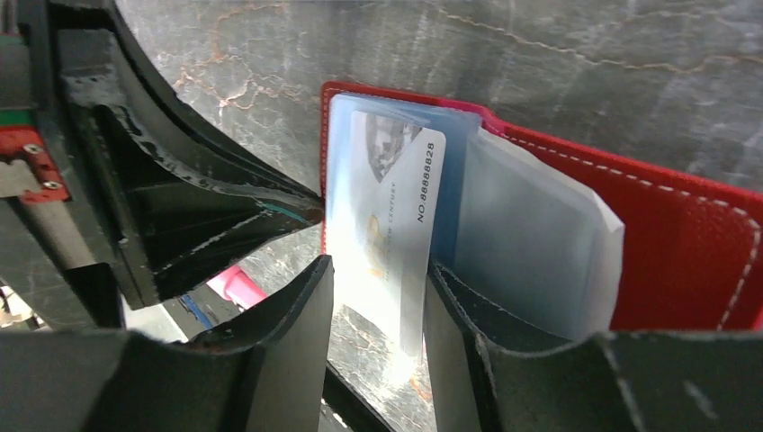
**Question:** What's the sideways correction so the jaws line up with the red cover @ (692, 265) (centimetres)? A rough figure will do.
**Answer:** 8 cm to the right.

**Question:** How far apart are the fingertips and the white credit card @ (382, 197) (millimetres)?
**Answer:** 25 mm.

